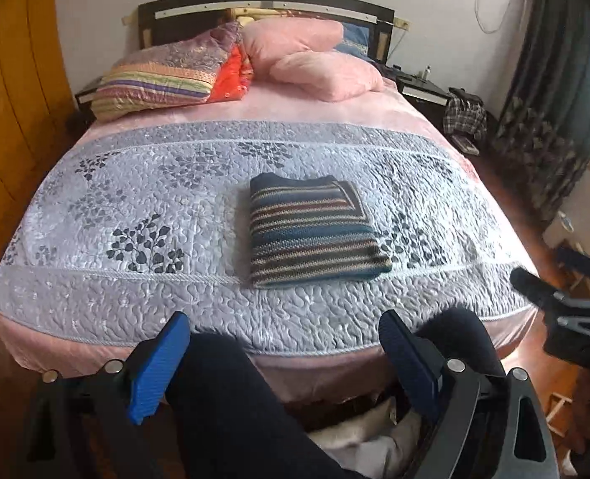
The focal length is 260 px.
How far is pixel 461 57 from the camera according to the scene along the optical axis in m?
1.509

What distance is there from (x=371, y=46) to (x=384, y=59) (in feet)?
0.513

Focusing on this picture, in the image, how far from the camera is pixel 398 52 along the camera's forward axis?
1554 millimetres

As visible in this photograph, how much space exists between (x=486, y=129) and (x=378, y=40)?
1387 mm

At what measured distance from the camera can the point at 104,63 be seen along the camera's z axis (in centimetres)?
129.4

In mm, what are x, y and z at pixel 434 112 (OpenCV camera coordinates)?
(1138, -1020, 1669)

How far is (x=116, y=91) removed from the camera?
21.07 inches

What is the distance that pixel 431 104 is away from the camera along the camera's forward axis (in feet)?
5.296

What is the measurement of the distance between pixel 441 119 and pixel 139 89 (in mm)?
2129

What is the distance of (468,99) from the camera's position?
1636mm

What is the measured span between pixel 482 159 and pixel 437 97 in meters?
0.862

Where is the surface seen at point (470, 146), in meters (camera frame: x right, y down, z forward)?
(1.681, -0.882, 1.911)

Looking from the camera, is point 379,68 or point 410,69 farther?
point 410,69

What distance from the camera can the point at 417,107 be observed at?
1624 millimetres

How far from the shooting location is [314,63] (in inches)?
31.67
